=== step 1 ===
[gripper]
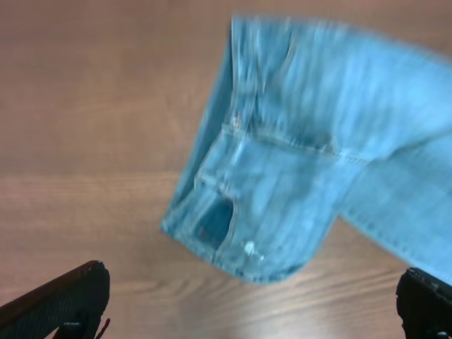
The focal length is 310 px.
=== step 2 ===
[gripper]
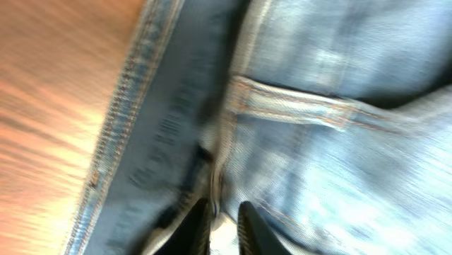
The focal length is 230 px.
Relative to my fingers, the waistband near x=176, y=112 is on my left.
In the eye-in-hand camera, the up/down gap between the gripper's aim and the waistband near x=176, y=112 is 34mm up.
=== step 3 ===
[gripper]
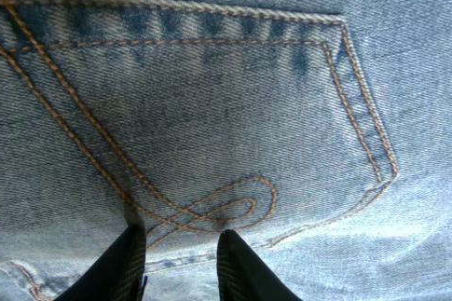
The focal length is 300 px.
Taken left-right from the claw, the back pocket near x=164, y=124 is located 4mm to the left.
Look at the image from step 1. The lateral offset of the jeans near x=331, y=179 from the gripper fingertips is 103mm to the right.
